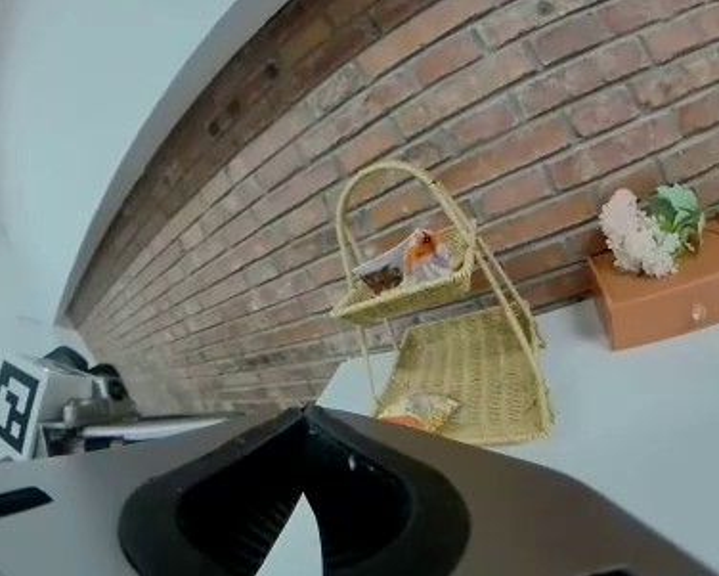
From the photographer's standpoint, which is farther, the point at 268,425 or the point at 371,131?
the point at 371,131

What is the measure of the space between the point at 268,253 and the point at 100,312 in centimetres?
139.8

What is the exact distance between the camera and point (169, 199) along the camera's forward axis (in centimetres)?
67.7

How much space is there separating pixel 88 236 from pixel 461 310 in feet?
3.772

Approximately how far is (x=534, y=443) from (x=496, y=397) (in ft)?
0.258

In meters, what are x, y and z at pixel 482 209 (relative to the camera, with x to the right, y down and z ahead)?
(0.204, -0.125, 0.458)

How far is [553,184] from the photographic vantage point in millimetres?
405

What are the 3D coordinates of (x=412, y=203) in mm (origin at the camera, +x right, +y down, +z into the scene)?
(93, -144, 491)

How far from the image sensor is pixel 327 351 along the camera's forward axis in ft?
2.301

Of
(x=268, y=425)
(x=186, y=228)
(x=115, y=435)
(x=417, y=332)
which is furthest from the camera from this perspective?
(x=186, y=228)

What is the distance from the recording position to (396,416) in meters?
0.347

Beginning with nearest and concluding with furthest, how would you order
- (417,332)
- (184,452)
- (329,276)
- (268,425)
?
(184,452), (268,425), (417,332), (329,276)

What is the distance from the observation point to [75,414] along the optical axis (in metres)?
0.127

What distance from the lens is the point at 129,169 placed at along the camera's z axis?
1.805ft

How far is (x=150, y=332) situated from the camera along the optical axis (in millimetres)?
1043

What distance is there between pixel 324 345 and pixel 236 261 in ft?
1.010

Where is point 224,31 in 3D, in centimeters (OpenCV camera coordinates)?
(-20.3, -42.2, 33.5)

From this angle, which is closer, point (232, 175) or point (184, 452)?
point (184, 452)

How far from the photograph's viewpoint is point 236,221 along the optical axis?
631mm

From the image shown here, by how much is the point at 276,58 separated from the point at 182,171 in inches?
15.10

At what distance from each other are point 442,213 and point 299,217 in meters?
0.280

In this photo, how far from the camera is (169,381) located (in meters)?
1.168
